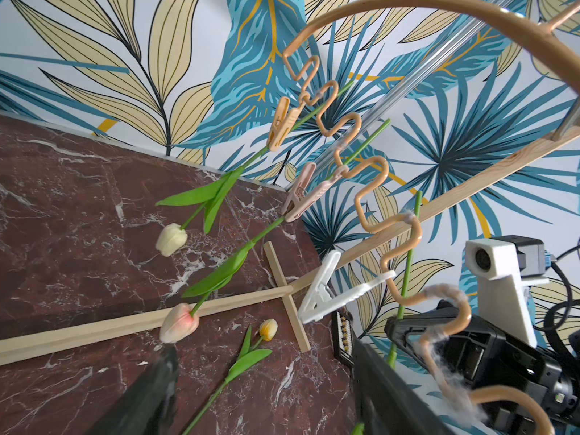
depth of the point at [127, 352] 328 millimeters.
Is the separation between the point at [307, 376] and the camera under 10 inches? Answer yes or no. no
